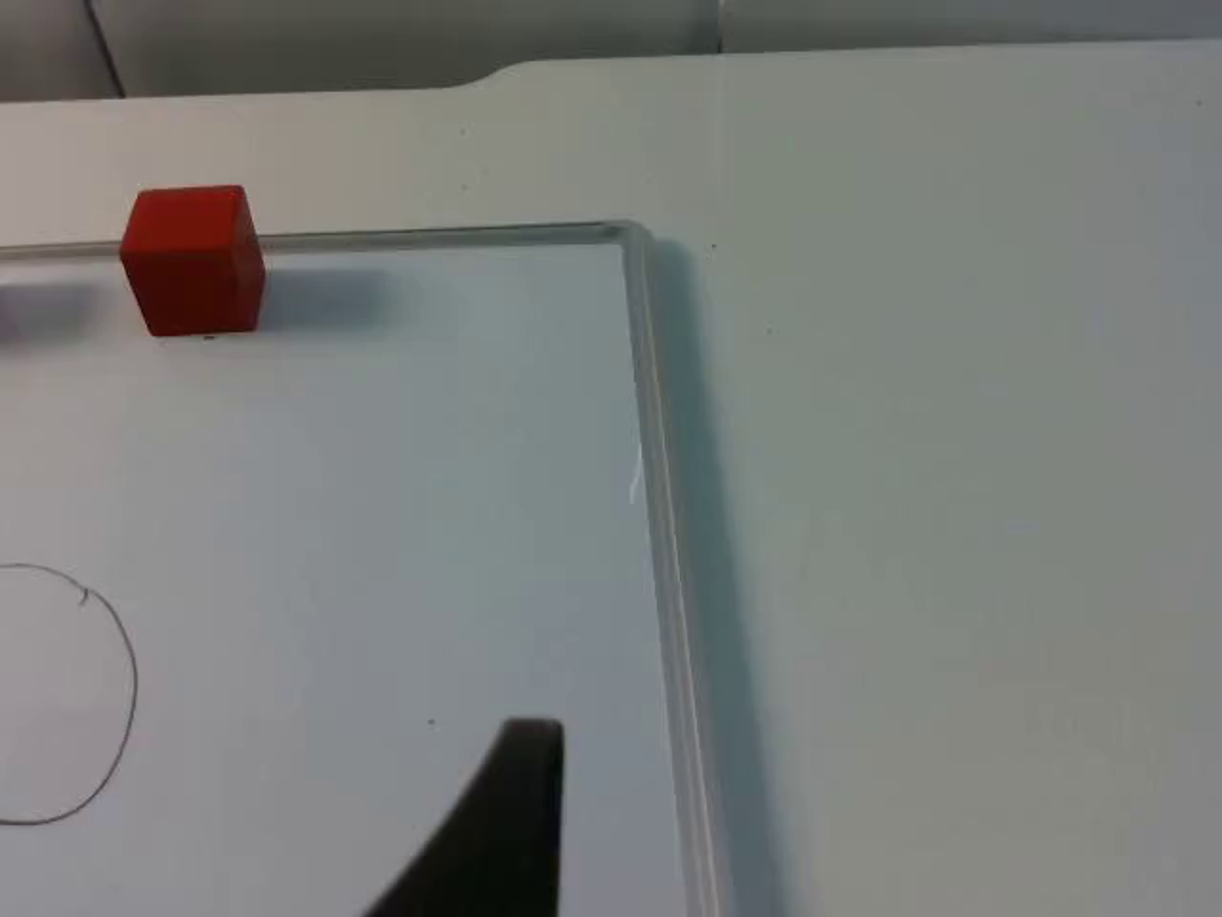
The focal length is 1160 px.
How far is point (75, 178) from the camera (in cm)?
65.1
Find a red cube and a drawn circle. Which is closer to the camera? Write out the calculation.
Red cube: pixel (193, 258), depth ~ 51.8 cm
Drawn circle: pixel (69, 679), depth ~ 43.1 cm
Depths: 43.1 < 51.8
Answer: drawn circle
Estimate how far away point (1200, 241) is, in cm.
59.9
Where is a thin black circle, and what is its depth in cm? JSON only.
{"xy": [62, 816], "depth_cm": 39.8}
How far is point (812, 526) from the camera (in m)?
0.481
